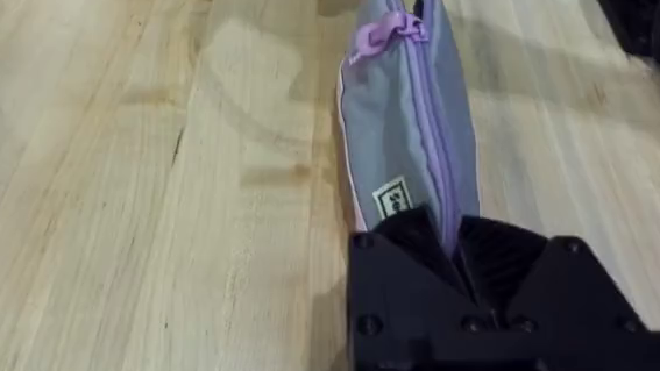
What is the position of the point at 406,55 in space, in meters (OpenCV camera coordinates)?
(0.038, -0.065, 0.208)

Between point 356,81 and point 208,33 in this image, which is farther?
point 208,33

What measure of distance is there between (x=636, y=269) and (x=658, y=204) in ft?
0.206

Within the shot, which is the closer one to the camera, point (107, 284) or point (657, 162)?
point (107, 284)

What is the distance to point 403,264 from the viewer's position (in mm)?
139

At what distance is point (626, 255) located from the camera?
282mm

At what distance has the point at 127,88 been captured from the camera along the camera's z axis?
0.307 metres

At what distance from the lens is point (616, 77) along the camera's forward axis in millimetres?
366

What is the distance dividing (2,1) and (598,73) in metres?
0.493

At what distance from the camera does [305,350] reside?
0.770 feet

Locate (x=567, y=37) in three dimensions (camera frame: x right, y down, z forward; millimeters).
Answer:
(219, -136, 385)

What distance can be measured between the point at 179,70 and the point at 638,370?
1.043 ft

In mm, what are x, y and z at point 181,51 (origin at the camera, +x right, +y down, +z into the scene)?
(-114, -103, 329)

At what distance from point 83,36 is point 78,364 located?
0.778 ft

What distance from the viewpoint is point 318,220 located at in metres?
0.272

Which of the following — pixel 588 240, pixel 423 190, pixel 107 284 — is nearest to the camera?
pixel 423 190

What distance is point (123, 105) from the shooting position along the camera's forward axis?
300 millimetres

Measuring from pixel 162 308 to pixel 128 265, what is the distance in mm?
33

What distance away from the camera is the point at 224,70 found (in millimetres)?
324

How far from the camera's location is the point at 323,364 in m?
0.232

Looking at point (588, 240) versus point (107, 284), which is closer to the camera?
point (107, 284)

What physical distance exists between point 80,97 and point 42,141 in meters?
0.040

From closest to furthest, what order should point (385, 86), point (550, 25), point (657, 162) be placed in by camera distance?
point (385, 86) → point (657, 162) → point (550, 25)
